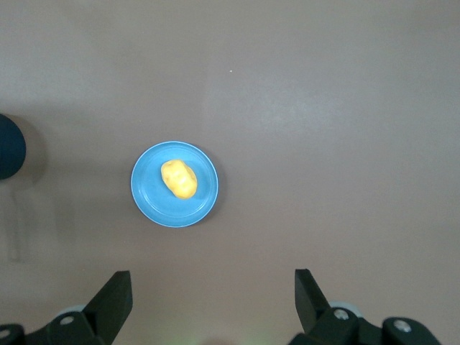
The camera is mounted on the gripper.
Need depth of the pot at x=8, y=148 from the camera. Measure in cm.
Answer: 57.9 centimeters.
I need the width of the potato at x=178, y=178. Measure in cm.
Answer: 6.5 centimeters.
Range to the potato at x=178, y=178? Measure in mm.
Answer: 597 millimeters.
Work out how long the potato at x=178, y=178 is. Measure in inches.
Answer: 3.7 inches.
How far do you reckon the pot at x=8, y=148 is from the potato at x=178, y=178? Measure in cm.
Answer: 36.2 centimeters.
